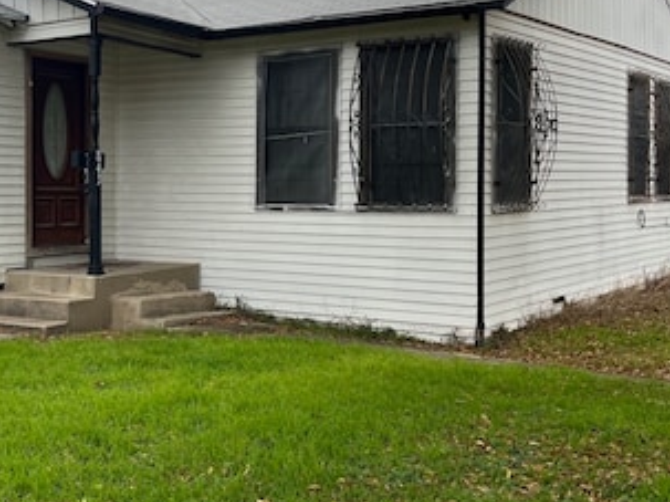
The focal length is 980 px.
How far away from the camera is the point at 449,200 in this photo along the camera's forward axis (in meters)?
9.14

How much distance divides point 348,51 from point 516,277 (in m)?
2.72

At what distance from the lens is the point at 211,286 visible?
1040cm

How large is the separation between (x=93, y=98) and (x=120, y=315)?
82.4 inches

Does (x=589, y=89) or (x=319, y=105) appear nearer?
(x=319, y=105)

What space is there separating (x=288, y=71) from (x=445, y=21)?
1716 millimetres

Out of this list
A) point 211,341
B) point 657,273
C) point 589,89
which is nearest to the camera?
point 211,341

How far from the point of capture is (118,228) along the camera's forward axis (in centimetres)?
1092

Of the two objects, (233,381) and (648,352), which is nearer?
(233,381)

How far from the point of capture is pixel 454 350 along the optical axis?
898 centimetres

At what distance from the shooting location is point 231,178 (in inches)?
402

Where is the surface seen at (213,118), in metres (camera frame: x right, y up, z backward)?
(-1.29, 1.41, -10.28)

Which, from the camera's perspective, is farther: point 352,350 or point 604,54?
point 604,54

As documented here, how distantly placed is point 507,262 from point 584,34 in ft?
11.4

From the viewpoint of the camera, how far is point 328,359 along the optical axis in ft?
25.7

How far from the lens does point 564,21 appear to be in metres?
11.0

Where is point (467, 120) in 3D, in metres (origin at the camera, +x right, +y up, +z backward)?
(1.19, 1.19, -9.06)

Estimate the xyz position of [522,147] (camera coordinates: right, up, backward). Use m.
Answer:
(1.84, 1.04, -9.95)

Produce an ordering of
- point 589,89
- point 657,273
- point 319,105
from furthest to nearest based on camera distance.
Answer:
point 657,273 > point 589,89 > point 319,105

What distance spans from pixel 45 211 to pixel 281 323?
2859mm

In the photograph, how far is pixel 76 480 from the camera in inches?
178

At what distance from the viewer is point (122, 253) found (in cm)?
1088

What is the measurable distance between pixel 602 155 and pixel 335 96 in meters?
3.99
